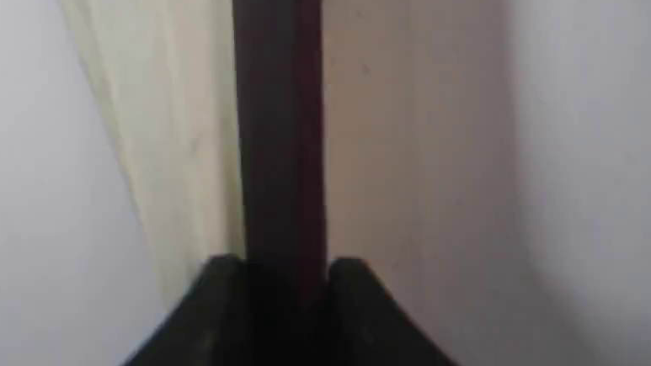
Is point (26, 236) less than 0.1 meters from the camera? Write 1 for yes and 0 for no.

0

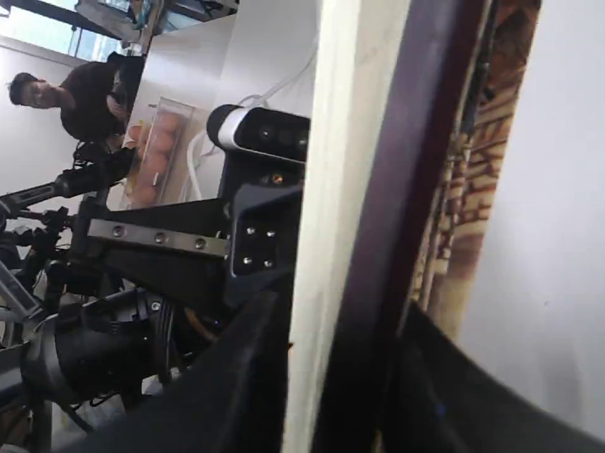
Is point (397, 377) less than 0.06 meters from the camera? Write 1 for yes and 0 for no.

0

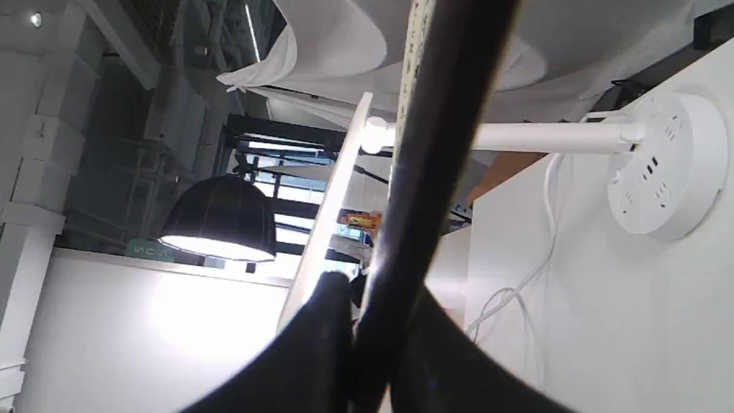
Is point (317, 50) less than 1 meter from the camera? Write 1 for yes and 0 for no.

0

